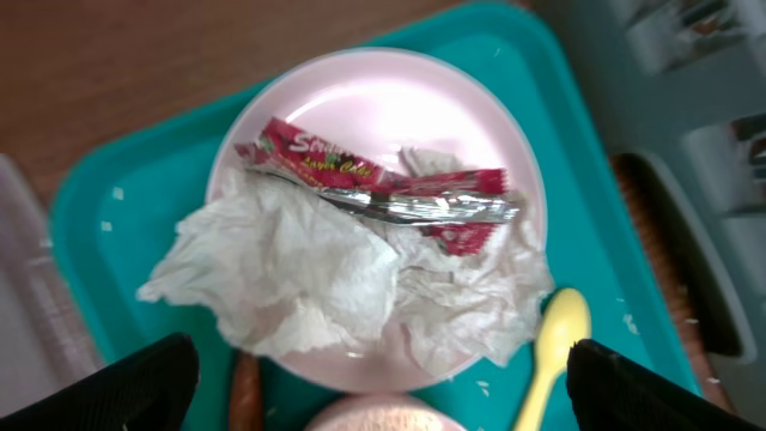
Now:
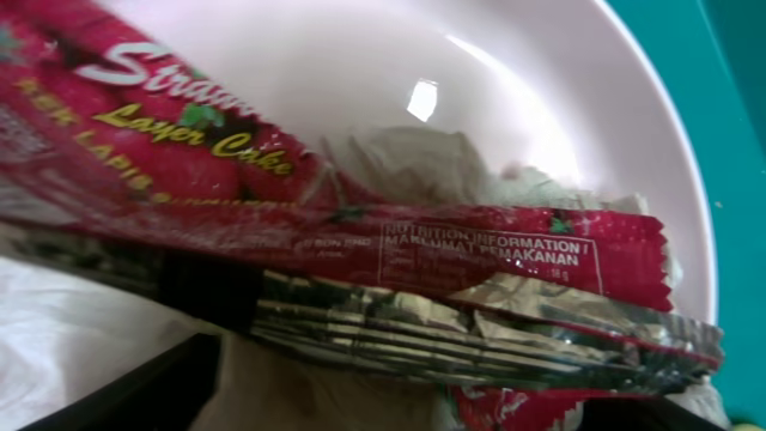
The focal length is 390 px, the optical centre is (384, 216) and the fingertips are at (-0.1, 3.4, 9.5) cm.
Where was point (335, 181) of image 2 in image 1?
[389, 174]
